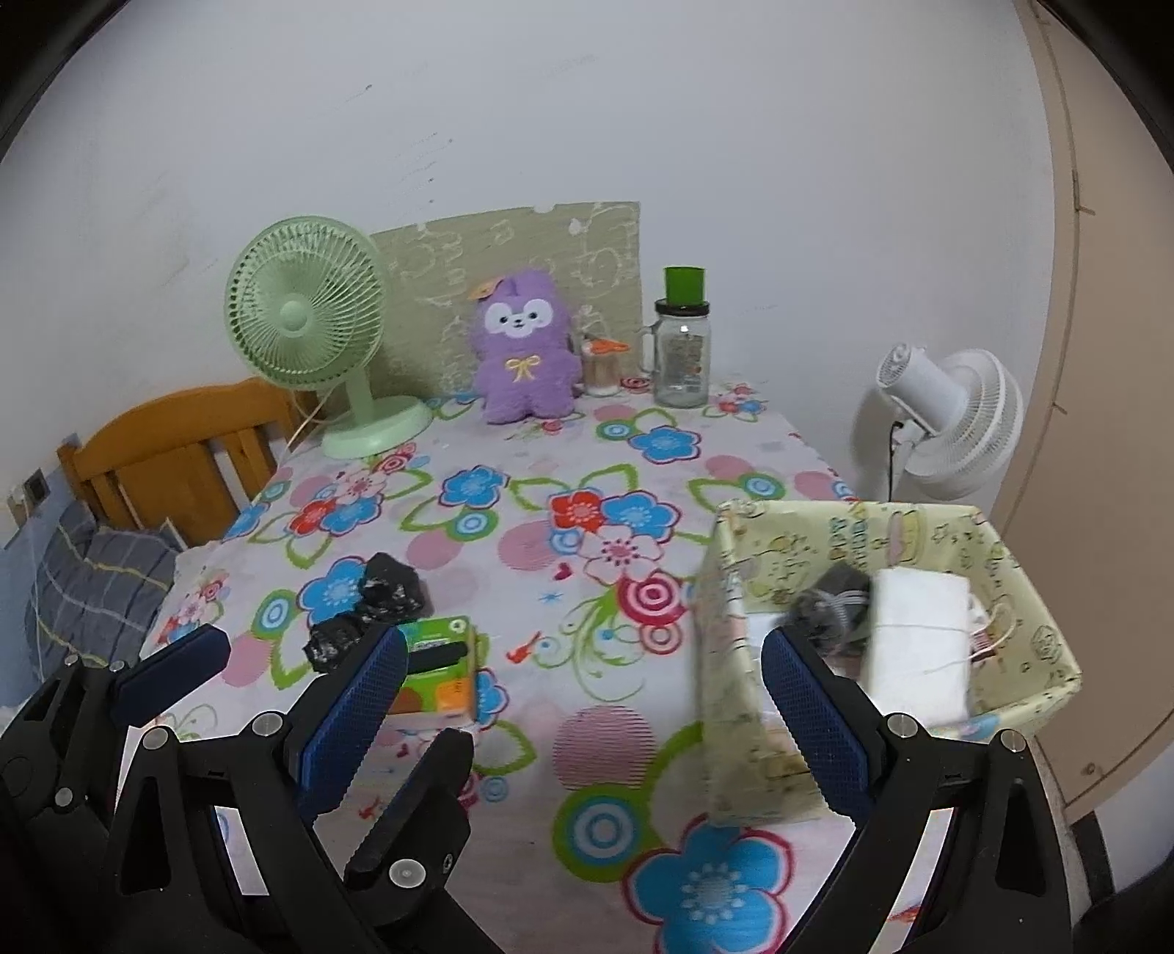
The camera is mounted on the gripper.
<question>camera to the green desk fan seen at x=307, y=286 distance pls
No need to be exact.</question>
<answer>Approx. 39 cm</answer>
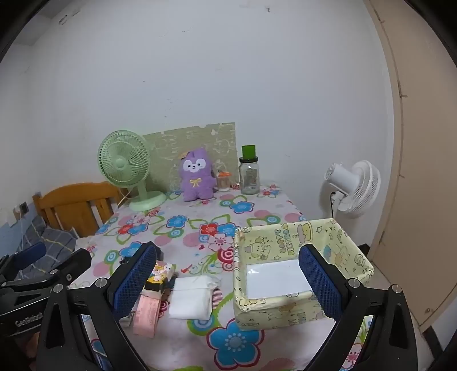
<question>camera to the plush seen at x=197, y=181 distance pls
No need to be exact.</question>
<answer>Approx. 68 cm</answer>
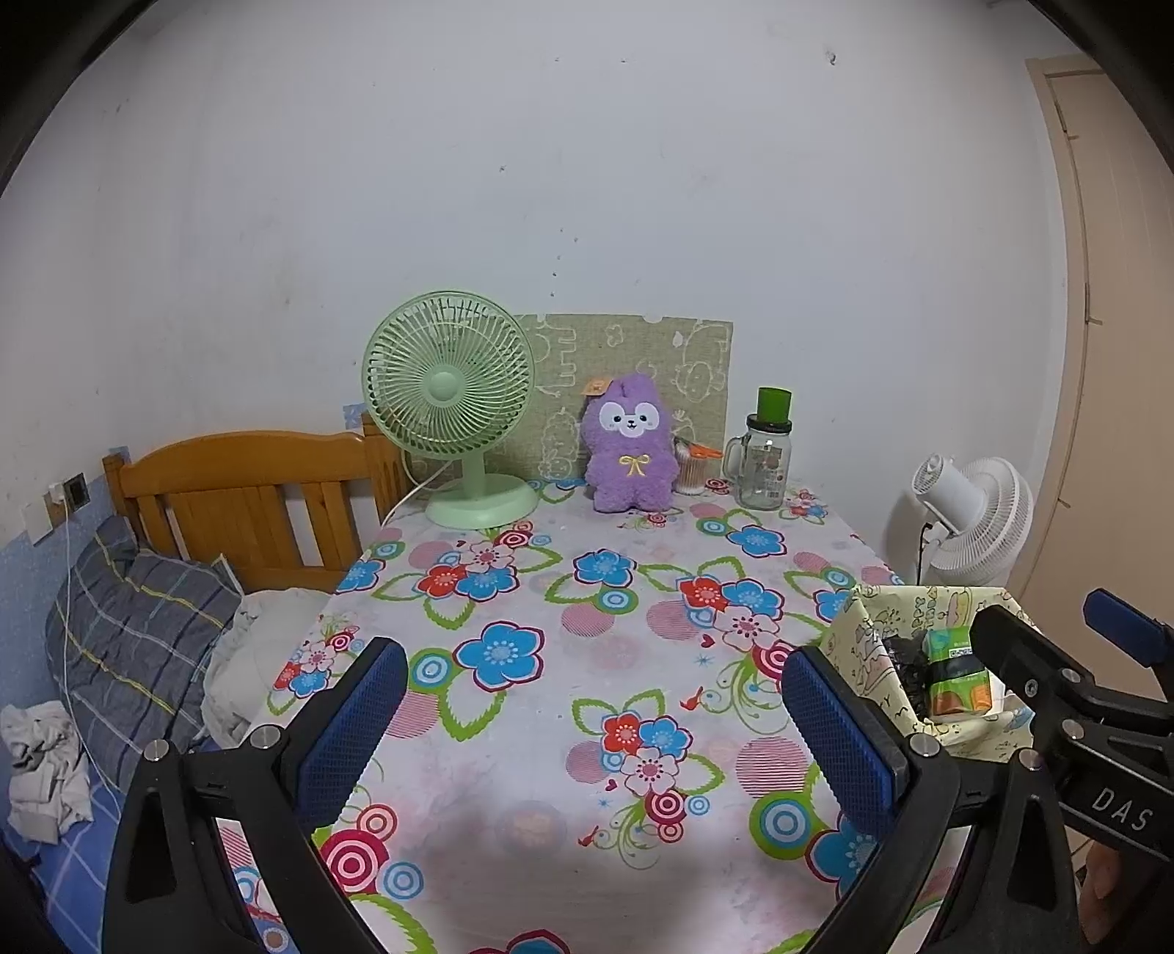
<question>camera to the wooden headboard seen at x=218, y=481 distance pls
No need to be exact.</question>
<answer>Approx. 73 cm</answer>
